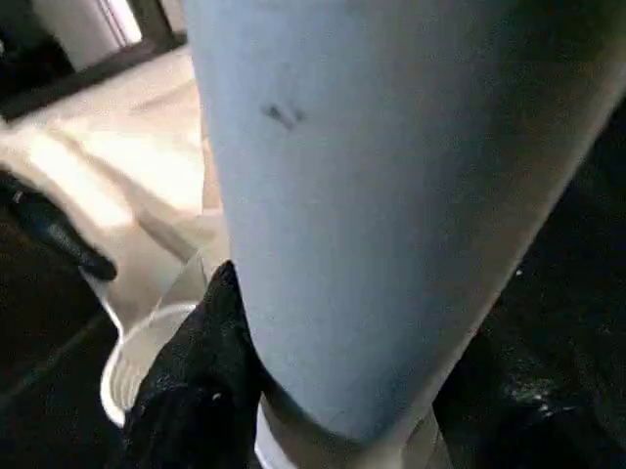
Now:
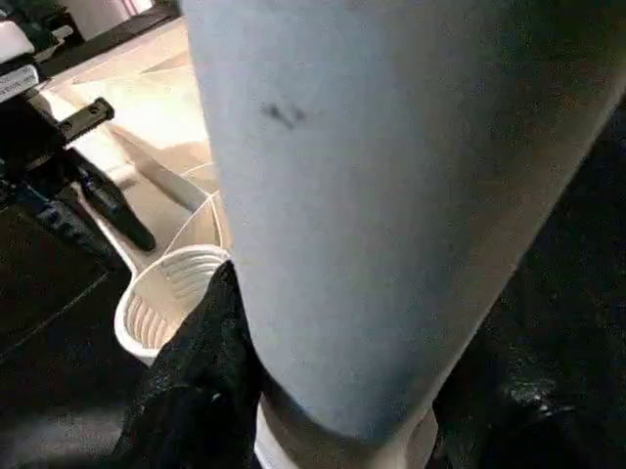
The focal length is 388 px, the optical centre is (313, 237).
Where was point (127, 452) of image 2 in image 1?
on the gripper
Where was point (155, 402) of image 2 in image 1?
on the gripper
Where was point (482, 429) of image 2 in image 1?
on the gripper
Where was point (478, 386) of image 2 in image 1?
on the gripper
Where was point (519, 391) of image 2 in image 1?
on the gripper
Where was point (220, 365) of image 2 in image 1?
on the gripper
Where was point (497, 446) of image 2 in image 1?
on the gripper
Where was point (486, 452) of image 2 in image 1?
on the gripper
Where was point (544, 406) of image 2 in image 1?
on the gripper
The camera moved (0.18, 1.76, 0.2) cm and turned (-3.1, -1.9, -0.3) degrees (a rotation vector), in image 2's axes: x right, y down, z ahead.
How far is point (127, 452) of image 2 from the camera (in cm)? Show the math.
Match in image 1: it moves with the camera, so can't triangulate
Estimated depth ≈ 5.6 cm
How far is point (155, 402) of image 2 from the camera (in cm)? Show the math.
Match in image 1: it moves with the camera, so can't triangulate
Estimated depth ≈ 6.3 cm
